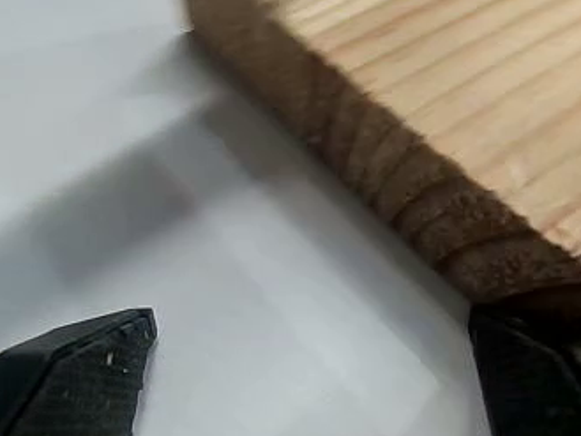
Q1. does the point at 555,149 exceed 74 mm in distance from the camera
A1. yes

Q2. Depth to the point at 541,272, please.
A2. 88 mm

Q3. Along the viewing direction, how far away is the point at 69,149?
A3. 133 mm

Q4. The point at 196,66 or the point at 22,255, farther from camera?
A4. the point at 196,66

Q5. Of the point at 580,352 and the point at 495,320, which has the smaller depth?
A5. the point at 580,352

Q6. Find the real distance, not the image one, between the point at 22,255 and the point at 495,320.
A6. 95 mm

